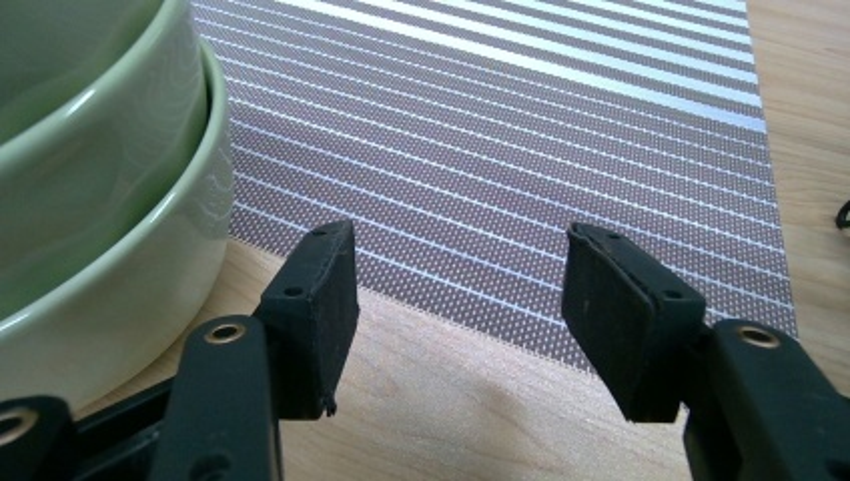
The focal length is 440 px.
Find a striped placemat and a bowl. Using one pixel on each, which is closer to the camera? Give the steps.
Striped placemat: pixel (468, 125), depth ≈ 19.5 cm
Bowl: pixel (93, 165), depth ≈ 6.6 cm
Compare the depths: 6.6 < 19.5
Answer: bowl
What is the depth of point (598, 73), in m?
0.23
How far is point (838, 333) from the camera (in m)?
0.14
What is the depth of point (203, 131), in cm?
9.2
